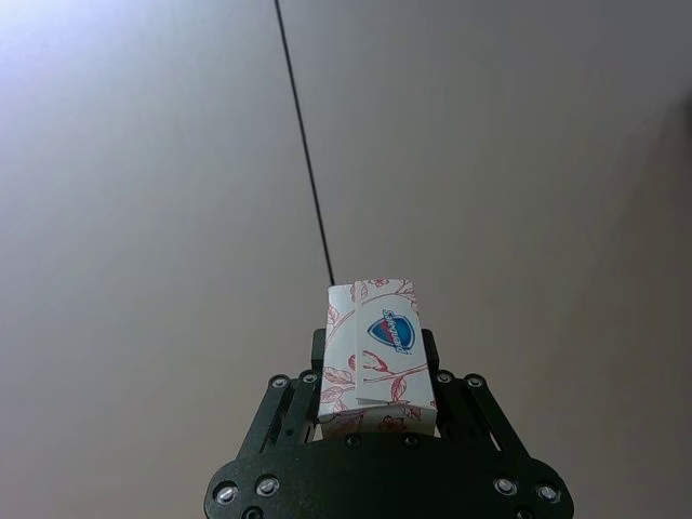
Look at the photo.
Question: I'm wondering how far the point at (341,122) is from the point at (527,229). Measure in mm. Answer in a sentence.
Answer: The distance separating the point at (527,229) and the point at (341,122) is roughly 235 millimetres.

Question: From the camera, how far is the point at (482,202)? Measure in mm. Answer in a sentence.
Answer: From where the picture was taken, the point at (482,202) is about 465 millimetres away.

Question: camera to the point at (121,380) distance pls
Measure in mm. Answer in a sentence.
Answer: In camera coordinates, the point at (121,380) has a depth of 424 millimetres.

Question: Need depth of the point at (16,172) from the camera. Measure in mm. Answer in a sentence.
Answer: Looking through the camera, the point at (16,172) is about 433 millimetres away.

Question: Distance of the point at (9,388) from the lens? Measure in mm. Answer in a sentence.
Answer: The distance from the camera to the point at (9,388) is 415 millimetres.

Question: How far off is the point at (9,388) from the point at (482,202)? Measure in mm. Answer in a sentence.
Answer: The distance from the point at (482,202) to the point at (9,388) is 520 millimetres.

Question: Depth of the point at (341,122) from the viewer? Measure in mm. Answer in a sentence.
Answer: The point at (341,122) is at a depth of 461 millimetres.

